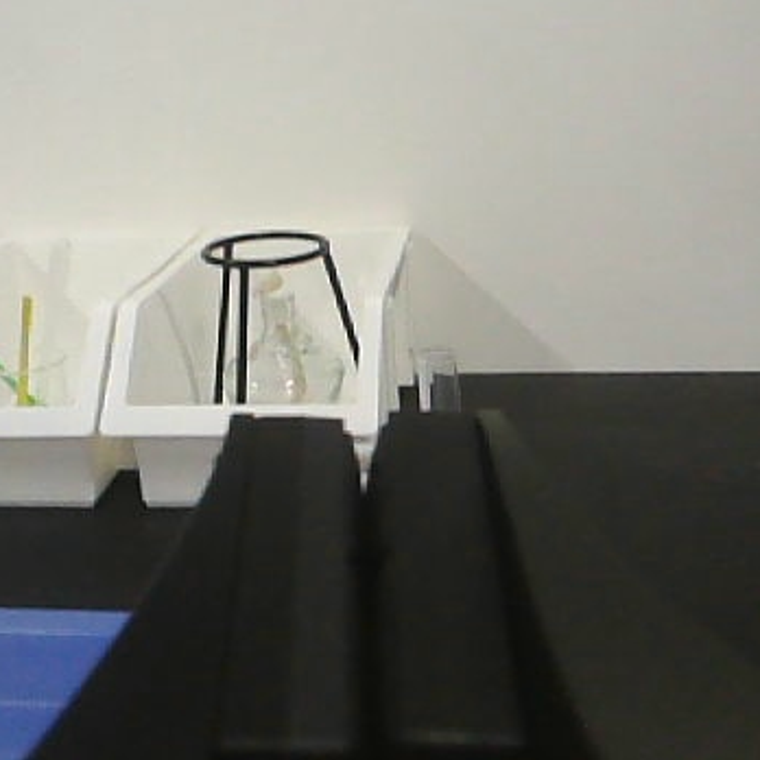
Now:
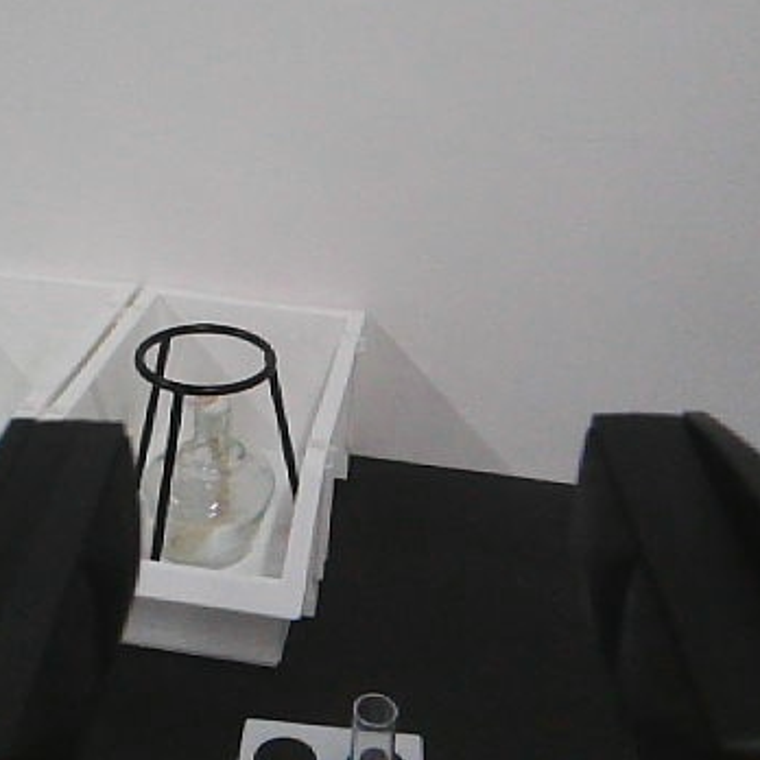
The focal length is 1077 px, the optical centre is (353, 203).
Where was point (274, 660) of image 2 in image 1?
hidden
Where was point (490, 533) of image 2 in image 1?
[557, 407]
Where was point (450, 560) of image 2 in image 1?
[521, 427]
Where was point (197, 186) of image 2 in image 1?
[242, 127]
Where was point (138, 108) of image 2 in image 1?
[181, 61]
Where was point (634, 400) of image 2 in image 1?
[678, 275]
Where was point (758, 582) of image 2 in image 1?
on the gripper
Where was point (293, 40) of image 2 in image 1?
out of view
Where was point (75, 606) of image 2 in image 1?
on the gripper
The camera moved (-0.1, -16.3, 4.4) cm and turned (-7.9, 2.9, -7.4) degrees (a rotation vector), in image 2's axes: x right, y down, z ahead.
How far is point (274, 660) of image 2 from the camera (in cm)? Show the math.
In image 1: hidden, so can't triangulate
Depth by eye: about 57.0 cm
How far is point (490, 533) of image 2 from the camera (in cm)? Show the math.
In image 1: (557, 407)
Lens distortion: small
With the camera's turn undone = (557, 407) rotated by (7.9, -2.9, 7.4) degrees = (480, 276)
Disparity in y = 276 - 533 = -257 px
Pixels from centre = 276 - 203 = 73 px
Depth = (focal length * move down - pixels from centre * move ahead) / disparity = (1077 * (-16.3) - 73 * 4.4) / (-257) = (-17555.1 - 321.2) / (-257) = -17876.3 / (-257) = 69.6 cm
